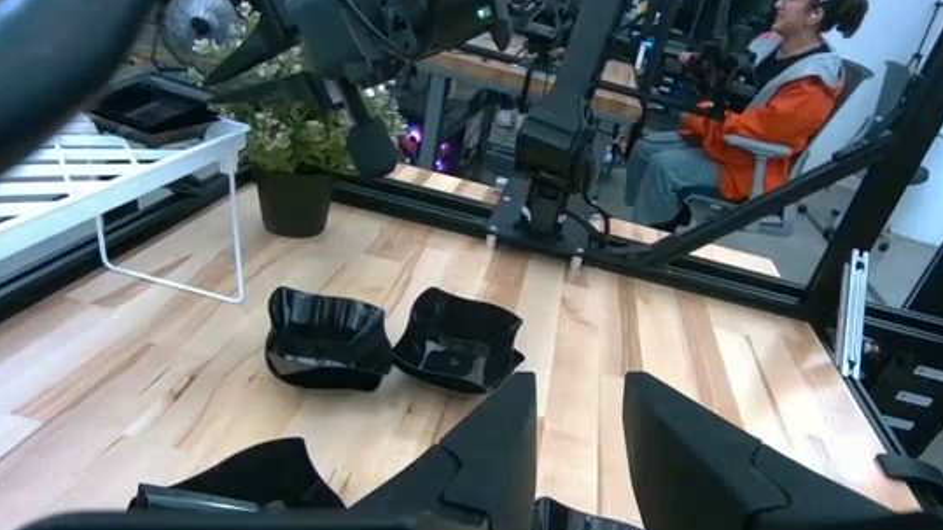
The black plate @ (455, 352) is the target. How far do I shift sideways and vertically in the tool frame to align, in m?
Left: 0.073 m, down: 0.137 m
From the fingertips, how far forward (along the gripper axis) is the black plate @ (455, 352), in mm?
318 mm
